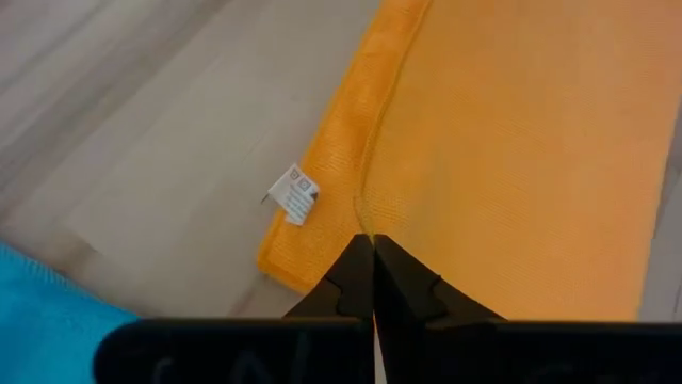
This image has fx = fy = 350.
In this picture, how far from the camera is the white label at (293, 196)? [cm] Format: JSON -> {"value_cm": 17.6}
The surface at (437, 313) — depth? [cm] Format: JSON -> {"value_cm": 6.0}
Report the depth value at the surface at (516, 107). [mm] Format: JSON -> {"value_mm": 209}
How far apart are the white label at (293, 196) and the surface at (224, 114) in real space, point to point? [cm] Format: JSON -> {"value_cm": 5.9}
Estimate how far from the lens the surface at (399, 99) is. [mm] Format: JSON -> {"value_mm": 197}
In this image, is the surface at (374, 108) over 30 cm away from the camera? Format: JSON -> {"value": false}
